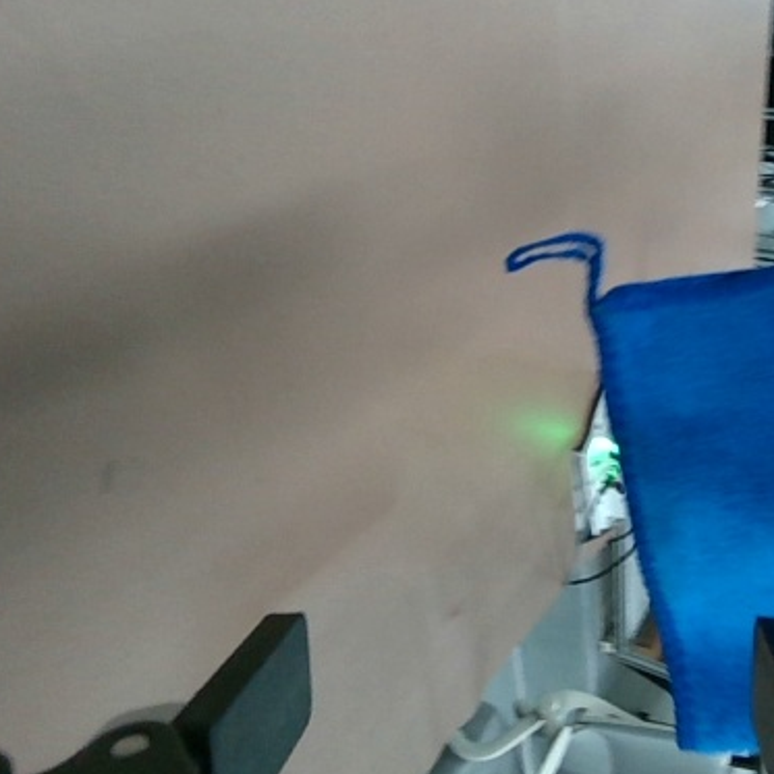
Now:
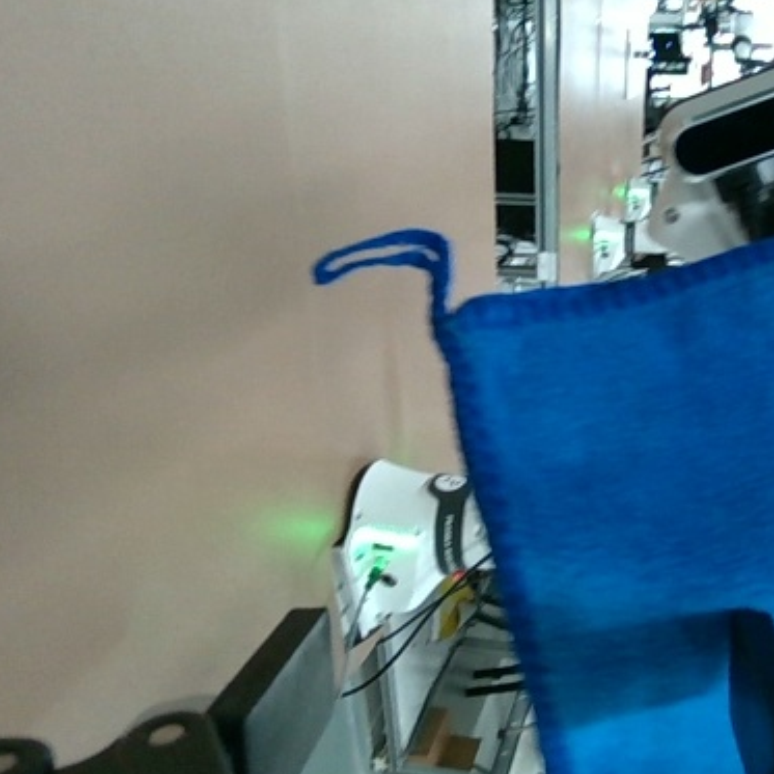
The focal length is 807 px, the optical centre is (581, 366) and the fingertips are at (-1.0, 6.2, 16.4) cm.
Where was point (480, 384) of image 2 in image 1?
[618, 353]
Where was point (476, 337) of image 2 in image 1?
[617, 317]
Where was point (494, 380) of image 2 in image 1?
[630, 350]
